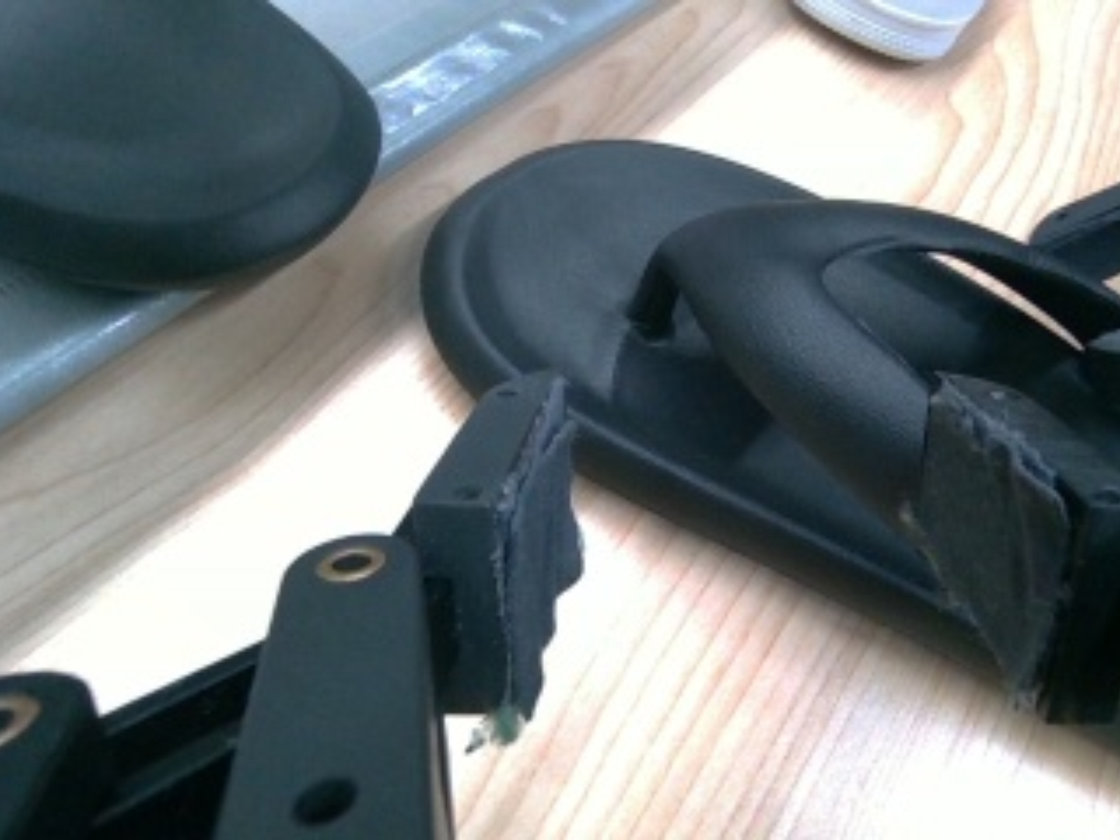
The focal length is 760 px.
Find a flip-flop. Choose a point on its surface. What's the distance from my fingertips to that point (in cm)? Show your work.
Where the fingertips would meet: at (736, 470), depth ≈ 11.4 cm
Flip-flop: at (757, 327), depth ≈ 15.6 cm
Ahead = object depth - fingertip depth = 15.6 - 11.4 = 4.2 cm
Right of the fingertips ≈ 0.8 cm
Down from the fingertips ≈ -2.7 cm
Distance = √(ahead² + right² + down²) = √(4.2² + 0.8² + (-2.7)²) = 5.1 cm
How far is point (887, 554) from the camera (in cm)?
18.1
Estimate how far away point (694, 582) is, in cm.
18.3
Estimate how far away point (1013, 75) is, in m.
0.33
